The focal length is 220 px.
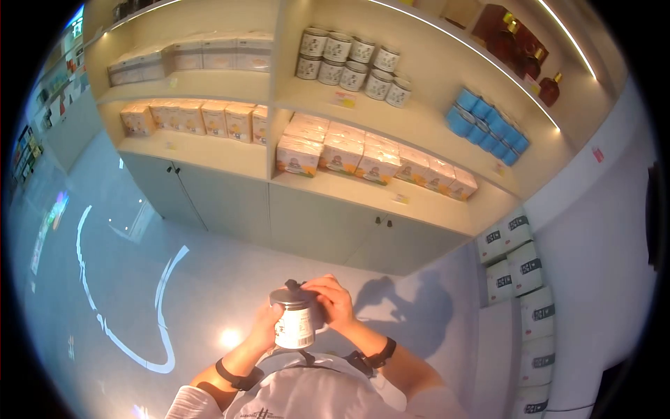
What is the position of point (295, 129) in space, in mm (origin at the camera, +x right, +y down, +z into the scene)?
(-164, -362, 823)

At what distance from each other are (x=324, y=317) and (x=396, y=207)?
0.69 metres

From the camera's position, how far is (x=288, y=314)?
335 mm

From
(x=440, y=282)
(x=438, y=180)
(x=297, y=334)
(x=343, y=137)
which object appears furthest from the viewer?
(x=440, y=282)

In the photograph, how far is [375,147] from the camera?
0.88 meters

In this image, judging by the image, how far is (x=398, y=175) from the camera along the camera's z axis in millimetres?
1003

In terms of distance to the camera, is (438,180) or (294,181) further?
(438,180)

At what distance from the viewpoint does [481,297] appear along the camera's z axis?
169.2 centimetres

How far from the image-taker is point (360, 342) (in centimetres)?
38.6

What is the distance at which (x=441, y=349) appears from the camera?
1.42 metres

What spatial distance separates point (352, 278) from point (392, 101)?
4.535 feet

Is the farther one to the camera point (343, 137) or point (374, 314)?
point (374, 314)

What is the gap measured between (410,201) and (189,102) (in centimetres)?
114.4

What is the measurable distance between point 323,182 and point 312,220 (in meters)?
1.52

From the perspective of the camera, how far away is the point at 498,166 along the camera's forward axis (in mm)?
718

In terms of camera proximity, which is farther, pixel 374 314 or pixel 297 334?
pixel 374 314

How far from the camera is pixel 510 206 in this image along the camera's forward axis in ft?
2.99

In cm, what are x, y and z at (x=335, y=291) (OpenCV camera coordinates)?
(0.0, 13.8, 38.3)

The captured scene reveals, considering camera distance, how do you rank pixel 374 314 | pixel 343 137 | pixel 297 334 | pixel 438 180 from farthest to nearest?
pixel 374 314 > pixel 438 180 > pixel 343 137 > pixel 297 334

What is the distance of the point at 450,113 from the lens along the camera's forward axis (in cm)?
75.5

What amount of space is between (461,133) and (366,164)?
0.43 meters

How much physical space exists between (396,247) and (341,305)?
2102 millimetres

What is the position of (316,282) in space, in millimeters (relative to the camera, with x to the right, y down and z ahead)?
(-35, 123, 393)
